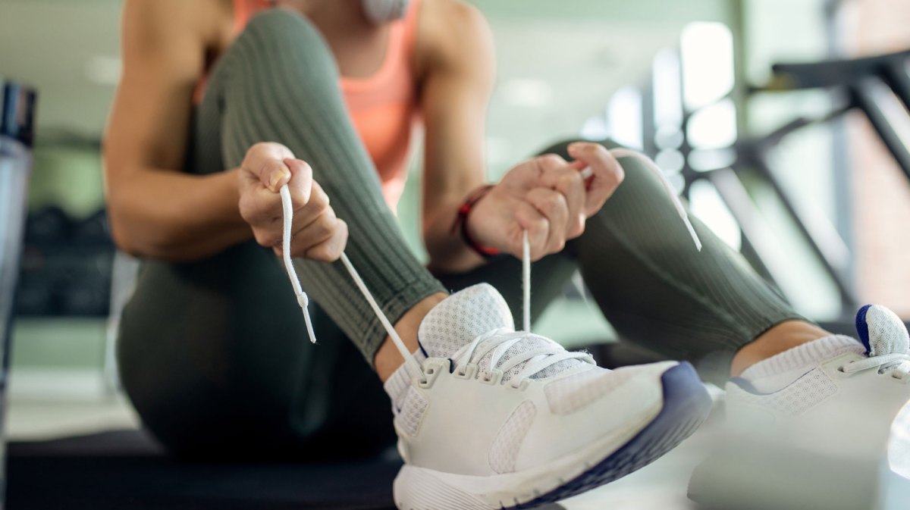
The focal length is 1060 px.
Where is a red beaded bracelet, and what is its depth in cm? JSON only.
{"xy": [464, 222], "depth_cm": 94.1}
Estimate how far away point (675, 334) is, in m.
0.843
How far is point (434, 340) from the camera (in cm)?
72.7
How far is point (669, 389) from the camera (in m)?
0.614
